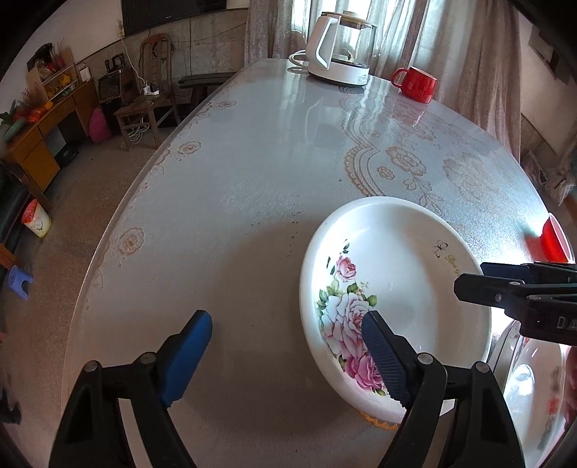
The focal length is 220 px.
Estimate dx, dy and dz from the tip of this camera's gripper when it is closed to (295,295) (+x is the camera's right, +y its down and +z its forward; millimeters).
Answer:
(6, -7, 8)

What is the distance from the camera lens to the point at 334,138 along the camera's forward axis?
9.16 inches

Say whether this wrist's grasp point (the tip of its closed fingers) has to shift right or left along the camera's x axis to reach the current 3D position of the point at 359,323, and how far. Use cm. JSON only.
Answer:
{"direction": "right", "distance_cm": 4.4}

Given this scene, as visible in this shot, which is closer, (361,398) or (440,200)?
(361,398)

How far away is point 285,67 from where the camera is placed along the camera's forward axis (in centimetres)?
39.8

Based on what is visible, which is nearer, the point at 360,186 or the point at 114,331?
the point at 114,331

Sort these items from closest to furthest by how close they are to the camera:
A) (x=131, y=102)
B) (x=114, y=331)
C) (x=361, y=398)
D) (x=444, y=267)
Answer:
1. (x=361, y=398)
2. (x=114, y=331)
3. (x=444, y=267)
4. (x=131, y=102)

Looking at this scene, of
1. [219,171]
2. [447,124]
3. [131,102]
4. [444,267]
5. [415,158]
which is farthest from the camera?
[131,102]

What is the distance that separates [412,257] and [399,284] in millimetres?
28

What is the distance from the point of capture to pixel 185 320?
0.12 meters

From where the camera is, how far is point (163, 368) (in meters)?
0.07

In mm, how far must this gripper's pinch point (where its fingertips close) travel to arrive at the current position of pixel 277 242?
49

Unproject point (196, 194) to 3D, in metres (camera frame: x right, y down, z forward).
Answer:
(-0.076, -0.048, 0.173)

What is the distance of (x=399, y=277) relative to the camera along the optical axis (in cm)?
14.4

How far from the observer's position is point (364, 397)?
84mm

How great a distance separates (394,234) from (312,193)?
76 millimetres

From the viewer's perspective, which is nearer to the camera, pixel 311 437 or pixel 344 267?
pixel 311 437

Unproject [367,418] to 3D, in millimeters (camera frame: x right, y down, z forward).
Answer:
(49, 103, 100)

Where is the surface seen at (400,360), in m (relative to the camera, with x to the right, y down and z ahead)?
(0.043, 0.041, 0.069)

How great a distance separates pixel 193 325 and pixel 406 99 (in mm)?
596

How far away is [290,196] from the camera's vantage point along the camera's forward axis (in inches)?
7.03

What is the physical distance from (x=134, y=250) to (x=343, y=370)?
16.6 centimetres

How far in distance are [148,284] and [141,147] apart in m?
1.96

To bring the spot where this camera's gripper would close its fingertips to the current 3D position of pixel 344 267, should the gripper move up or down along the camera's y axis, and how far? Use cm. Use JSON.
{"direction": "up", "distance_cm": 2.4}

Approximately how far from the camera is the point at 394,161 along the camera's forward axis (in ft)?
0.74

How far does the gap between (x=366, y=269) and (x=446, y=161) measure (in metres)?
0.27

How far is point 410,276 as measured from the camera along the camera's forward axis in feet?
0.48
